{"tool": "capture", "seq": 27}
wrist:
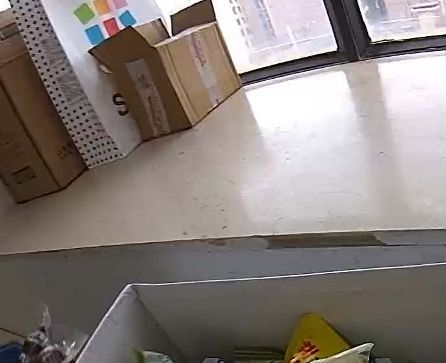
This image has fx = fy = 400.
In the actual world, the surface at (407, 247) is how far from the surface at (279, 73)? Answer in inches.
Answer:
25.1 inches.
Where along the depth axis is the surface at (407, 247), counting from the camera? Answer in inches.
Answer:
9.5 inches.
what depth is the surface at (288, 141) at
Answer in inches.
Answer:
18.1 inches.
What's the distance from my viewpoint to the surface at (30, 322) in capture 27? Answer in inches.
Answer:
29.1 inches.
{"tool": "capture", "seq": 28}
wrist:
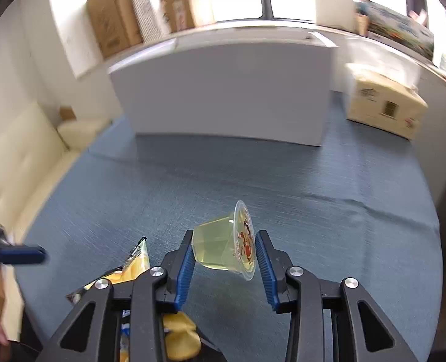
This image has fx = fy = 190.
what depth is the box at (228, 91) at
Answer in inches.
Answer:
7.4 inches.
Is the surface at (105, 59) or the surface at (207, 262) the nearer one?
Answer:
The surface at (207, 262).
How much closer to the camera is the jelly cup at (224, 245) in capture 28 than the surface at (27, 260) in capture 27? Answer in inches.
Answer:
18.0 inches.
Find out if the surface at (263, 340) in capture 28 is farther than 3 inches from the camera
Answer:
Yes.
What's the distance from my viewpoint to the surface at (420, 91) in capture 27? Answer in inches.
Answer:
18.0 inches.
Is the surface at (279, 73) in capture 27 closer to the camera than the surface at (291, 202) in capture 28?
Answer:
No.
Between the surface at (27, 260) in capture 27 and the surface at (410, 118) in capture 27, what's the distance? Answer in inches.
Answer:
21.8 inches.
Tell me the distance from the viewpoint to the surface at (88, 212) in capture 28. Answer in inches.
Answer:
7.4 inches.
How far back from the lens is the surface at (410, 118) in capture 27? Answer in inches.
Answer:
15.5 inches.
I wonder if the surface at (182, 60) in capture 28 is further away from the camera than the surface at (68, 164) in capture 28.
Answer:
No.
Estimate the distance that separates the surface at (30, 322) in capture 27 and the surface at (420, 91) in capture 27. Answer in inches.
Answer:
32.4 inches.
